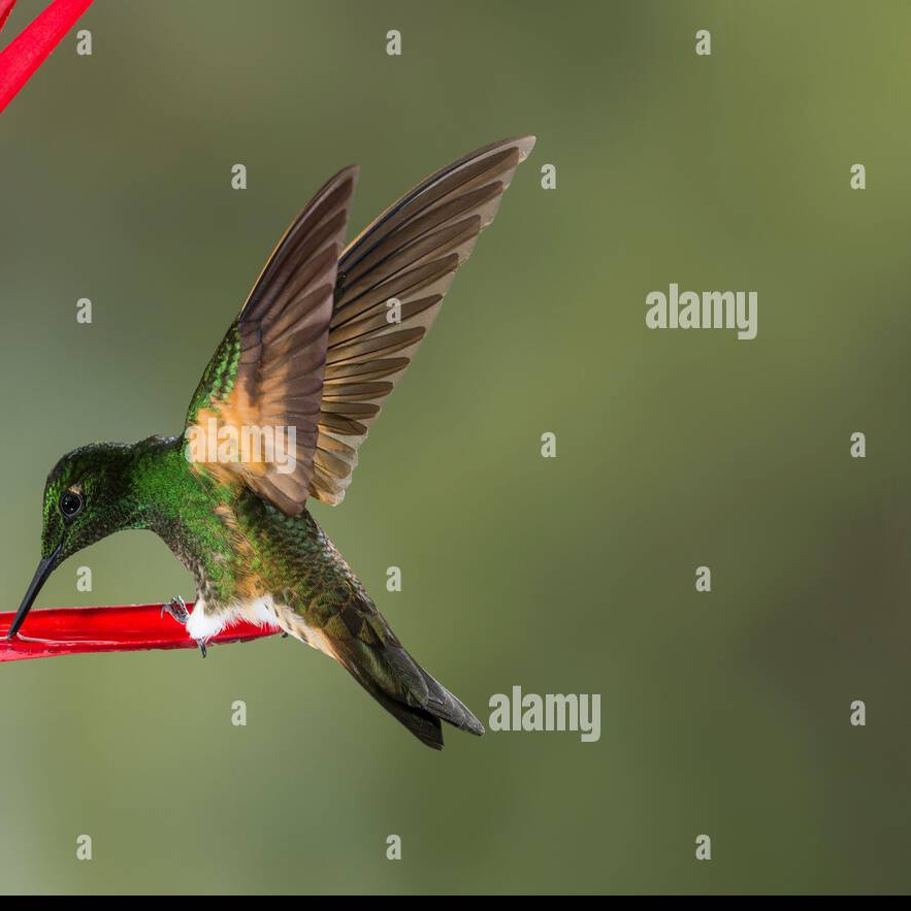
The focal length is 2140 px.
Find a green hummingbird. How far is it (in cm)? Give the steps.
Pixel: (293, 432)
Opposite edges: (201, 652), (496, 142)
Size in the image = sqrt((496 - 201)^2 + (652 - 142)^2) = 589 px
Real size ≈ 11.0 cm
Depth = focal length * real size / size in the image = 2140 * 11.0 / 589 = 40.0 cm
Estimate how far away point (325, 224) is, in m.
0.347
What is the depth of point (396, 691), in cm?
41.3
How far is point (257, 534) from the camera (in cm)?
44.0
